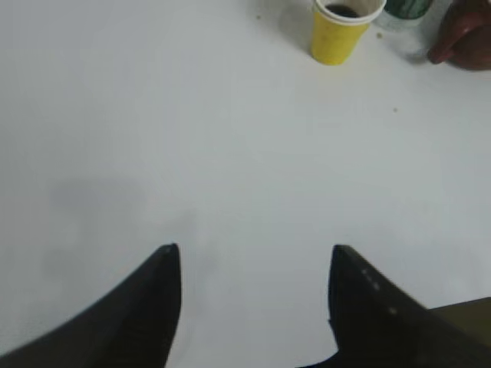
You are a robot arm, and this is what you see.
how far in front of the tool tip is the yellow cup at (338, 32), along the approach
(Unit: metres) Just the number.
0.302
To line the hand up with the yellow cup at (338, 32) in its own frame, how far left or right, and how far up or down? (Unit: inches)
right by 3.5, up by 2.6
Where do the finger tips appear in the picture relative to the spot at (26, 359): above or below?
above
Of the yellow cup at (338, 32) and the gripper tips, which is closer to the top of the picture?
the yellow cup at (338, 32)
